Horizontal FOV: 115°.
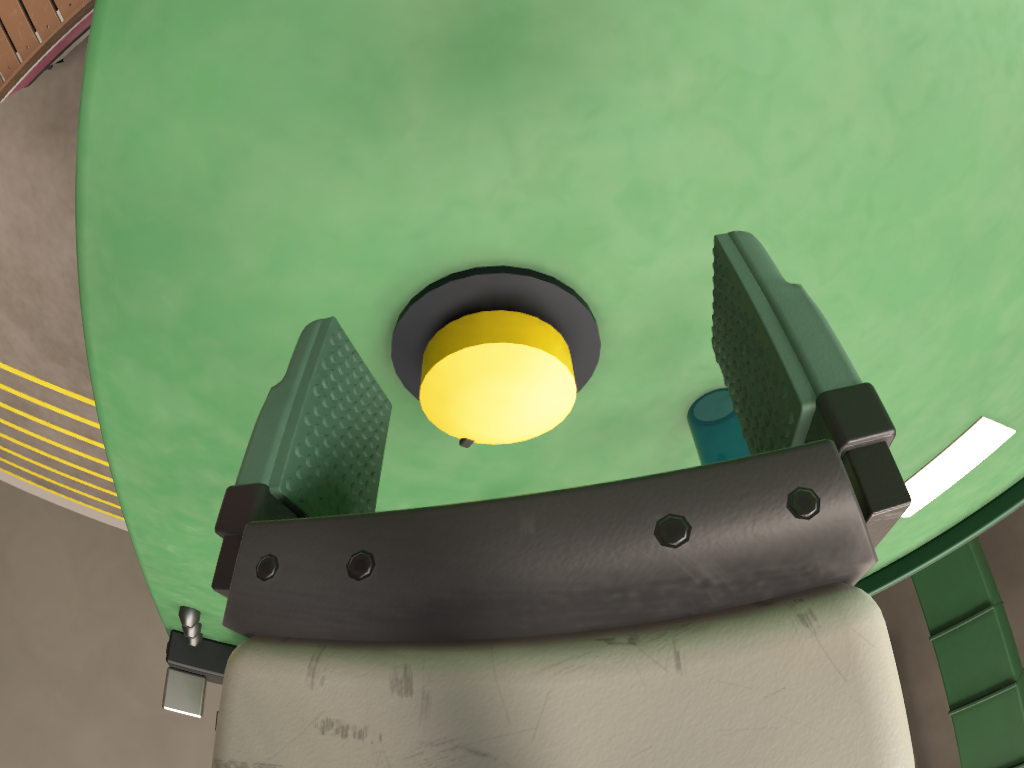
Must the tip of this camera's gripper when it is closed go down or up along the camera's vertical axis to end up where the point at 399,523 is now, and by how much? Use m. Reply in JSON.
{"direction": "down", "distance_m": 0.035}

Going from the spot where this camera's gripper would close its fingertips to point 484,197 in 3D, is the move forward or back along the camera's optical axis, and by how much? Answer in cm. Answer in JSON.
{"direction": "forward", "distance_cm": 13.4}

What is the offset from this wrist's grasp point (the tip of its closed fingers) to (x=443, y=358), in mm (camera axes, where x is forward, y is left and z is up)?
(163, 45, 1)

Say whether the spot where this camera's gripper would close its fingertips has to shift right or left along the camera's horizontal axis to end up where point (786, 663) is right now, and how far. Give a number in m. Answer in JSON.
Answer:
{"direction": "right", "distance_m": 0.025}

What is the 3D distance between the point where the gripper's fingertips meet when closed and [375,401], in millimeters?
48

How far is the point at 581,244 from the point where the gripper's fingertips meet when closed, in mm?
177

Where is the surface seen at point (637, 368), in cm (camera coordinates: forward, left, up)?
(37.4, -9.4, 1.2)

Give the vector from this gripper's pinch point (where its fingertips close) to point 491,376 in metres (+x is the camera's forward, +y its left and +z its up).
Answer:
(0.162, 0.017, -0.010)

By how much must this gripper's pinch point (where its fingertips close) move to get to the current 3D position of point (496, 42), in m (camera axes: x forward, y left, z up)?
(0.069, 0.012, 0.144)

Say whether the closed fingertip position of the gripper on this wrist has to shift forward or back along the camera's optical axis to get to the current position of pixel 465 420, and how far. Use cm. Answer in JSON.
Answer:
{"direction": "forward", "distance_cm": 18.6}

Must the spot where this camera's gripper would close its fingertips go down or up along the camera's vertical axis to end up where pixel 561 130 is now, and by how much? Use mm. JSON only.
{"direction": "up", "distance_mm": 114}

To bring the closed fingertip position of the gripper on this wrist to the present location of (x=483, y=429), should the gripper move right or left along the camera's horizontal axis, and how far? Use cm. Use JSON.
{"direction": "left", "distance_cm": 2.3}

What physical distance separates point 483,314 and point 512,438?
0.087m

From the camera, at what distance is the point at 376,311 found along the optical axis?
320 millimetres

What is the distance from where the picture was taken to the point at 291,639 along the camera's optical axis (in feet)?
0.211

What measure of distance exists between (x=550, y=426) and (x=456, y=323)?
9.5cm

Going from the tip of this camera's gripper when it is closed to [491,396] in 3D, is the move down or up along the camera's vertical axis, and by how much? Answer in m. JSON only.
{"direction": "down", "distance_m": 0.022}

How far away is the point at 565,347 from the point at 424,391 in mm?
93

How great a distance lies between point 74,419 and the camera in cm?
168.8

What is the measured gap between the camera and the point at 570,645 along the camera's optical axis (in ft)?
0.179
